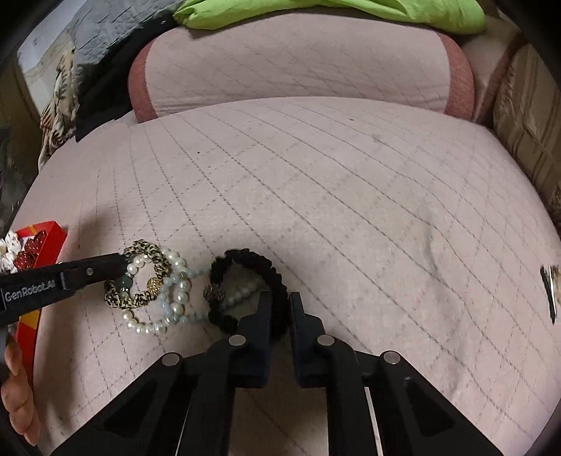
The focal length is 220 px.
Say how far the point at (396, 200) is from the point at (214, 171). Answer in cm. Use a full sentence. The actual distance between the point at (396, 200) and the point at (214, 171) is close to 16.8 cm.
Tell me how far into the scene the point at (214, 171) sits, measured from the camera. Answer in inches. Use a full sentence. The point at (214, 171) is at a depth of 7.7 in.
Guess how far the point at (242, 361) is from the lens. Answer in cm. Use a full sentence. The z-distance from the camera to the point at (242, 361) is 6.9 cm.
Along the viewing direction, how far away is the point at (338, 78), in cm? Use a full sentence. The range from the camera to the point at (338, 78) is 28.7 cm.
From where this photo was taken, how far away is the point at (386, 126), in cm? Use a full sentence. The point at (386, 126) lies at roughly 22.3 cm from the camera.
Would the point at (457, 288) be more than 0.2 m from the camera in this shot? Nope
